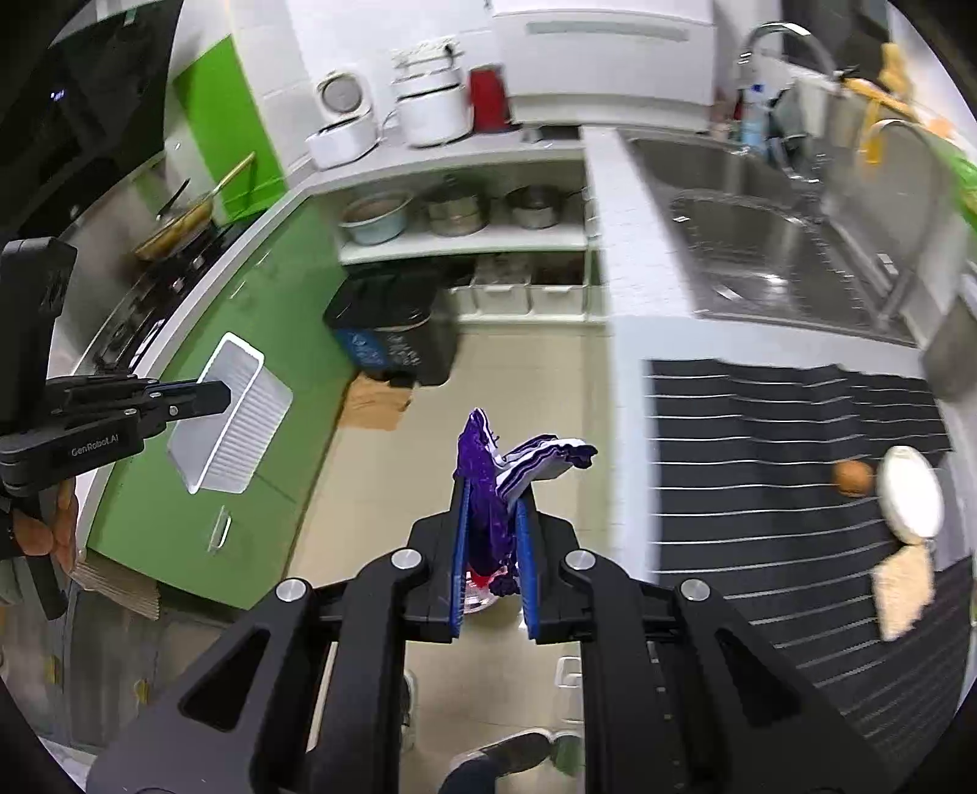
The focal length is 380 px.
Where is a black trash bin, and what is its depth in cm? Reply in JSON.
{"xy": [395, 324], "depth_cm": 114.5}
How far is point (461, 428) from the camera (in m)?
1.290
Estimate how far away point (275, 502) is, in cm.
101.7
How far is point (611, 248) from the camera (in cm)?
41.7
